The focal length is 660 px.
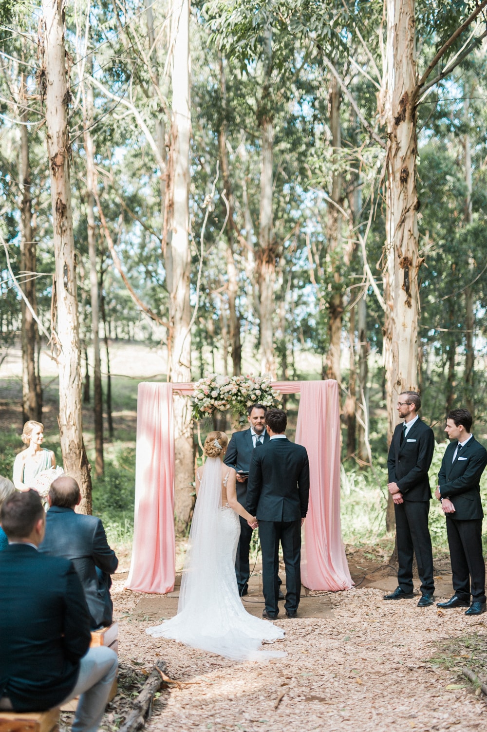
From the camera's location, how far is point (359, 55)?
1697 centimetres

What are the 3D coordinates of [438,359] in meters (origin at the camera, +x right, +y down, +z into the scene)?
(7.86, -0.26, 26.77)

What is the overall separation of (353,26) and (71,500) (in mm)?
10840

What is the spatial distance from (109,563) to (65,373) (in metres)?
4.63

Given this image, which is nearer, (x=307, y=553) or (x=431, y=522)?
(x=307, y=553)

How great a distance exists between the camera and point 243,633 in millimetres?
5535

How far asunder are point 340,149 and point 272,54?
8.98 ft

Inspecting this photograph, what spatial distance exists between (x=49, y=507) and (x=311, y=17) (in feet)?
31.5

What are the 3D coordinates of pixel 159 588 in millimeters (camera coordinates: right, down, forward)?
(-945, 2489, 7426)

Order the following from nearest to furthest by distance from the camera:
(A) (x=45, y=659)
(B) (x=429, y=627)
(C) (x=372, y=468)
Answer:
(A) (x=45, y=659) < (B) (x=429, y=627) < (C) (x=372, y=468)

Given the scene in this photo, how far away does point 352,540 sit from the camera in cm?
979

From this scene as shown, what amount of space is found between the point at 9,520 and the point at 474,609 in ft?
15.4

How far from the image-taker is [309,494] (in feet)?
24.7

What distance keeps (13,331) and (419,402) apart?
19.1m

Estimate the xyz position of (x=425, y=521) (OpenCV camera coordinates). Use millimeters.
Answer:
(1760, 1508, 6426)

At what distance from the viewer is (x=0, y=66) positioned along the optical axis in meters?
13.1

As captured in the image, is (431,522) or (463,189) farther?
(463,189)

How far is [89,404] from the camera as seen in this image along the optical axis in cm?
3042

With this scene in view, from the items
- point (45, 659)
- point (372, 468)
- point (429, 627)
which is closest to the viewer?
point (45, 659)

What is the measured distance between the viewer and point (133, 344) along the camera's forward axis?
46.2 m

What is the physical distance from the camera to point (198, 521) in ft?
20.5

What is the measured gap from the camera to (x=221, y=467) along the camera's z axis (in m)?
6.24

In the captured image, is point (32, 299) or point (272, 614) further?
point (32, 299)
